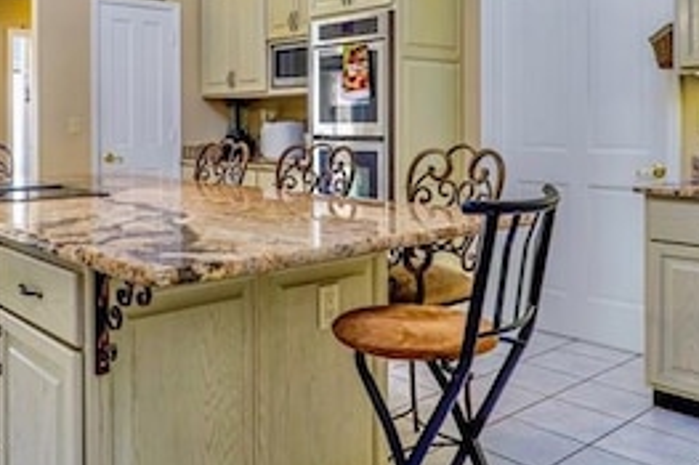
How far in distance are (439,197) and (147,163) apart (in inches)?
96.9

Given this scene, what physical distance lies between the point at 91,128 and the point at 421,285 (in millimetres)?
3384

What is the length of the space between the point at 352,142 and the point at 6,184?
2.03m

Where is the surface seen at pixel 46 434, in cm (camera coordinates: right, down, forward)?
(-70, 45, 170)

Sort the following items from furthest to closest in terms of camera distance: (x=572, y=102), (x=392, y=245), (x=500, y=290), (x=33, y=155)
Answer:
(x=33, y=155)
(x=572, y=102)
(x=392, y=245)
(x=500, y=290)

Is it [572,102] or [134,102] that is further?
[134,102]

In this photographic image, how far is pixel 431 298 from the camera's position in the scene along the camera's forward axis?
2.50 meters

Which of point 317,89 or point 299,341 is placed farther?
point 317,89

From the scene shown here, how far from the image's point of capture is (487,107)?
428 centimetres

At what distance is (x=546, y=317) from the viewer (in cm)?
433

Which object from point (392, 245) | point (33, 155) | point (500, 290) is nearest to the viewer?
point (500, 290)

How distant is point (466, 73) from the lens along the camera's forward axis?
434 centimetres

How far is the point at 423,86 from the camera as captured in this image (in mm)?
4154

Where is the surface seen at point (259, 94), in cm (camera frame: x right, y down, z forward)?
(-66, -100, 521)

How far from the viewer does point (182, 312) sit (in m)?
1.67

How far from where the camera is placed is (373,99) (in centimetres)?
416

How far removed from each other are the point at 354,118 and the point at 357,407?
2438 millimetres

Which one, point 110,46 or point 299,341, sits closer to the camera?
point 299,341

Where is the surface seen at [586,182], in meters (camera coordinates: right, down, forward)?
(1.20, -0.29, 4.08)

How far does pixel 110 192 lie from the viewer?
2.74 metres

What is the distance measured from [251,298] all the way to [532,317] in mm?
632

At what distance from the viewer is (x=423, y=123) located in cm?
417

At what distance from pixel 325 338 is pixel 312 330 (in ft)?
0.17
